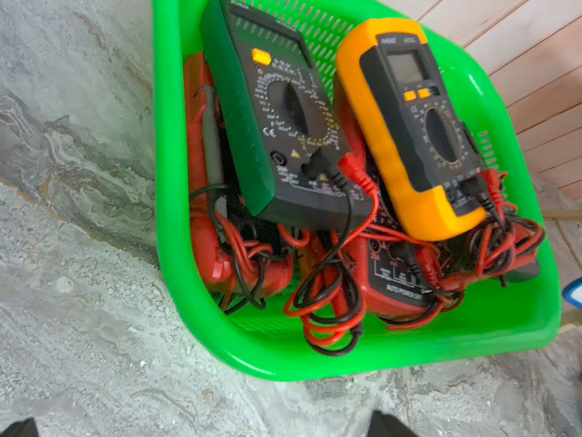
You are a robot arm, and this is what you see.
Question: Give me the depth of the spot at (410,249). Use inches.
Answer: That's 10.0in.

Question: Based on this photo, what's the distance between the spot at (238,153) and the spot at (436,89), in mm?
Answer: It's about 154mm.

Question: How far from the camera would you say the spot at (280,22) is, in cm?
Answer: 27.7cm, roughly.

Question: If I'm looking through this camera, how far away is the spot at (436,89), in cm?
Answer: Its depth is about 27.3cm.

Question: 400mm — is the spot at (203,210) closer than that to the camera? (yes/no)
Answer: yes

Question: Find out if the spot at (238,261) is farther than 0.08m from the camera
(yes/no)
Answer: yes

